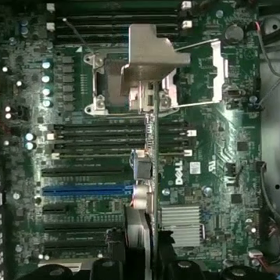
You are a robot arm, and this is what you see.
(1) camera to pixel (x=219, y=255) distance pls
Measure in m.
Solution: 0.343 meters
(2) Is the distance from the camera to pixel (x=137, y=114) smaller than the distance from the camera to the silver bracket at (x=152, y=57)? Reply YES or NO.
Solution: NO
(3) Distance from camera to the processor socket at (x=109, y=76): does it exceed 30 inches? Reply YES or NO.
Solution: NO
